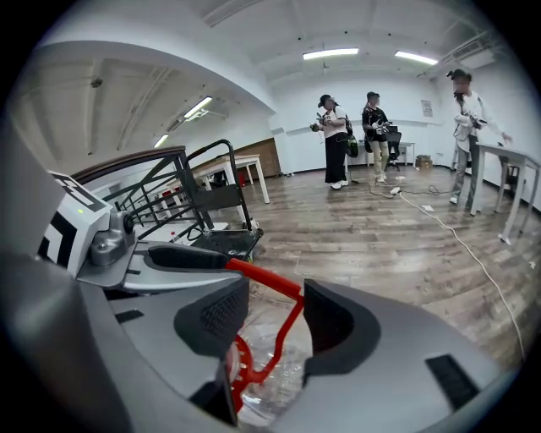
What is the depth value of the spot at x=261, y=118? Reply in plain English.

The spot at x=261, y=118 sits about 3.73 meters away.

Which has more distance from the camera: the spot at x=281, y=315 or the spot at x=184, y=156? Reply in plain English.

It's the spot at x=184, y=156.

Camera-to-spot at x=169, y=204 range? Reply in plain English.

The camera is 5.07 meters from the spot at x=169, y=204.

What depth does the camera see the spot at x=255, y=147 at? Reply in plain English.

4.32 meters from the camera.

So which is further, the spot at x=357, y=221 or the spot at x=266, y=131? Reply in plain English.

The spot at x=266, y=131 lies farther out.

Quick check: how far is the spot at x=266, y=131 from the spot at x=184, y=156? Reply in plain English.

Just about 3.75 meters.

